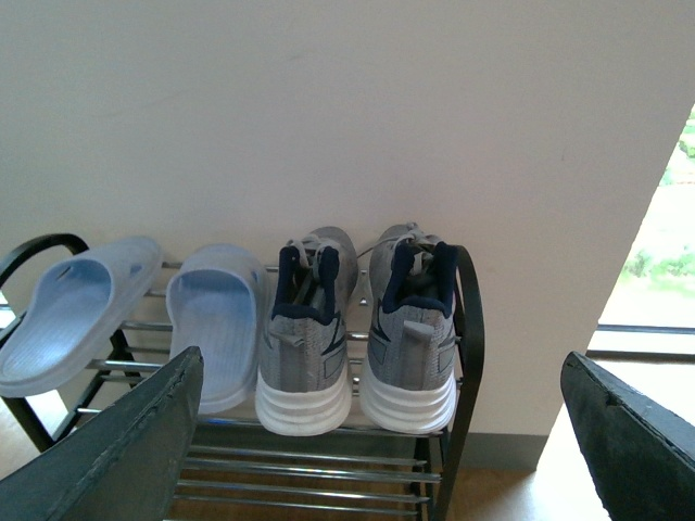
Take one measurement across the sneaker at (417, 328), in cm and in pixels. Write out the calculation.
Real size ≈ 6.6 cm
Edges: (371, 328), (453, 329)
Size in the image = √((453 - 371)² + (329 - 328)²) = 82 px
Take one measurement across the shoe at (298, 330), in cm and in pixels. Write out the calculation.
Real size ≈ 6.4 cm
Edges: (268, 329), (344, 333)
Size in the image = √((344 - 268)² + (333 - 329)²) = 76 px
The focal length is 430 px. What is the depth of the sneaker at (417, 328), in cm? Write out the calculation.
Depth = focal length × real size / size in the image = 430 × 6.6 / 82 = 34.6 cm
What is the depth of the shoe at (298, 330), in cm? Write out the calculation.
Depth = focal length × real size / size in the image = 430 × 6.4 / 76 = 36.2 cm
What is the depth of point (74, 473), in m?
0.06
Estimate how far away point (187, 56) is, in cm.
46.4
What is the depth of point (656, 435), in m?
0.07
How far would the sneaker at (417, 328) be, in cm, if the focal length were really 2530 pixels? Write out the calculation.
Depth = focal length × real size / size in the image = 2530 × 6.6 / 82 = 203.6 cm
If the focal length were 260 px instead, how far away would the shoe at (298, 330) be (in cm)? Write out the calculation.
Depth = focal length × real size / size in the image = 260 × 6.4 / 76 = 21.9 cm
